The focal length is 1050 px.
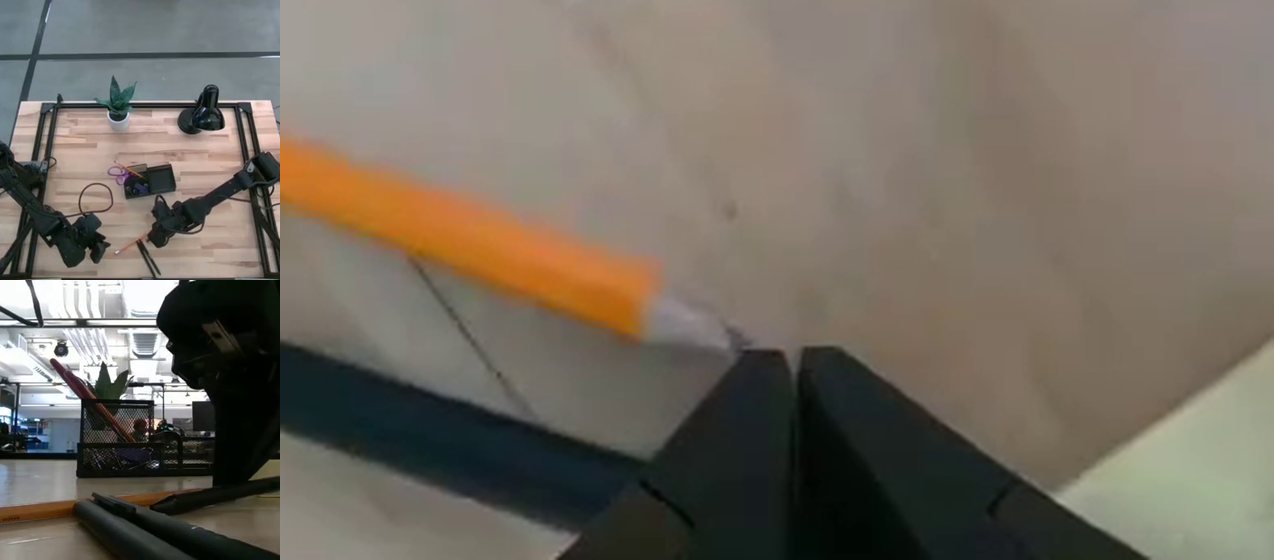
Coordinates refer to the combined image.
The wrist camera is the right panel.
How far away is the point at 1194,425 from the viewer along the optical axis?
10.1 centimetres

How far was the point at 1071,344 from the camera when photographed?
103mm

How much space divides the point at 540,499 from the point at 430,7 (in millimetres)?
55

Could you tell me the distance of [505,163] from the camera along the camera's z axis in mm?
114

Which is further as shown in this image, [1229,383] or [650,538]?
[1229,383]

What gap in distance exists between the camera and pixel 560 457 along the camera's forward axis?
11.2 centimetres

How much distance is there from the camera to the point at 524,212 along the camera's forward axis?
0.11 metres

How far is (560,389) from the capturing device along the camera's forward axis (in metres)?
0.12

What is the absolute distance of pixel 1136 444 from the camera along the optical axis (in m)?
0.10

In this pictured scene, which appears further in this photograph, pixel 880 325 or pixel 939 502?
pixel 880 325

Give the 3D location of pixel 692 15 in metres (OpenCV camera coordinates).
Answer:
(-0.009, -0.027, 0.107)

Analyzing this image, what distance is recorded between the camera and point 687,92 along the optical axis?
0.355 ft

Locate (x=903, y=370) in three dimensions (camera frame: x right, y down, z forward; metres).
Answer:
(0.012, 0.009, 0.107)

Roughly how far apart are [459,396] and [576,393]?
0.01 meters

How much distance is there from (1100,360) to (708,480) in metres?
0.04

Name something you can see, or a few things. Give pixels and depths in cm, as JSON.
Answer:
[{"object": "black pen", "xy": [382, 428], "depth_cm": 11.5}]

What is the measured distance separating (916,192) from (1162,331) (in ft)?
0.09
